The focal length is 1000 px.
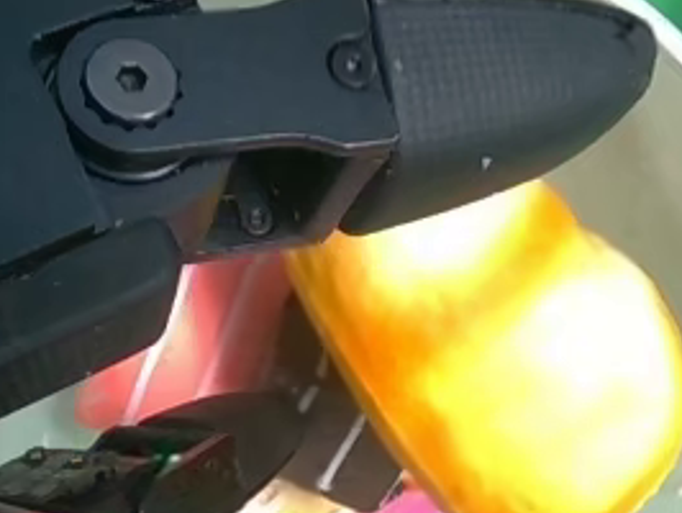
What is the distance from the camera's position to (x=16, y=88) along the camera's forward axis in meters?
0.07

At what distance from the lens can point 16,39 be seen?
2.99 inches

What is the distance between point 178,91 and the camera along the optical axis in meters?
0.08

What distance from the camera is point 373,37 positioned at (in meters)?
0.09

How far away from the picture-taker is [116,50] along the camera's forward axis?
77 millimetres

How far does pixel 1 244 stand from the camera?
7.2 cm

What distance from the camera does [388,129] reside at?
87mm

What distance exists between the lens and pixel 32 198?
0.241 feet

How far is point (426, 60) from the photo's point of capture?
0.09 metres
